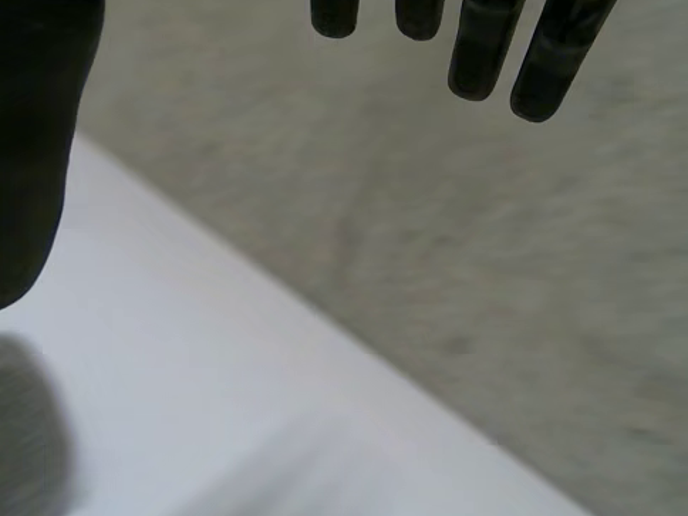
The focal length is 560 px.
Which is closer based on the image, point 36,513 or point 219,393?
point 36,513

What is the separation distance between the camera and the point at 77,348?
0.461m

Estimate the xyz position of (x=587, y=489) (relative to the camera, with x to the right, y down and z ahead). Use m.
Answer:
(0.264, 0.251, 0.630)

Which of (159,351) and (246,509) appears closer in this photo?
(246,509)

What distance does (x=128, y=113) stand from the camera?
81.7 cm

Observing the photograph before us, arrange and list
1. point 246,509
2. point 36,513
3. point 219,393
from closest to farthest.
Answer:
point 36,513
point 246,509
point 219,393

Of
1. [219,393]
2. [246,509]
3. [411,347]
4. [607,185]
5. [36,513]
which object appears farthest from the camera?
[411,347]

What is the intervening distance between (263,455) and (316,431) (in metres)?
0.071

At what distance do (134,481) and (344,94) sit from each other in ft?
1.591

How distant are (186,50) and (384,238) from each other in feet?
1.273

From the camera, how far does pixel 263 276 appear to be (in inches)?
28.72

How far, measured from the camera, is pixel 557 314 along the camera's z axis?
2.036 feet

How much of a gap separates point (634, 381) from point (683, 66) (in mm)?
318

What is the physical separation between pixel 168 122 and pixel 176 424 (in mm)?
488

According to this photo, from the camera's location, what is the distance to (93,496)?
0.379m

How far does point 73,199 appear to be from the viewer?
64.8 centimetres

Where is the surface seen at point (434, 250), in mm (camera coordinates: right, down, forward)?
(105, -9, 664)

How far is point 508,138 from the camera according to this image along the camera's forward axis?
618 mm

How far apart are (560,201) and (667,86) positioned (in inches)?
5.78

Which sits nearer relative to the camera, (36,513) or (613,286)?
(36,513)

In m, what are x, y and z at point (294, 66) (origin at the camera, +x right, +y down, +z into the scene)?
(-0.063, -0.245, 0.705)

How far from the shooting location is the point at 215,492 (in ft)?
1.373

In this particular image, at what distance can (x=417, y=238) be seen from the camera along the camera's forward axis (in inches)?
26.37
